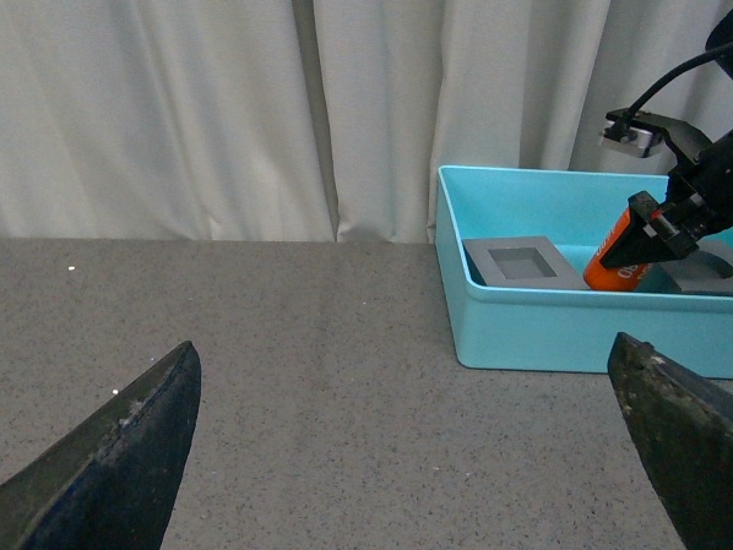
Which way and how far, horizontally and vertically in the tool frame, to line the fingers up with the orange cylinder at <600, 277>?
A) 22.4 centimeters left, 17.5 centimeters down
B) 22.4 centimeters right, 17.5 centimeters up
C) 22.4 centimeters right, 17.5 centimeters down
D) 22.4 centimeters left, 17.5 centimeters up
C)
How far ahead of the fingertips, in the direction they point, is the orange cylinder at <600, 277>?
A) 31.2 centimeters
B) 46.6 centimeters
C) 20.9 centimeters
A)
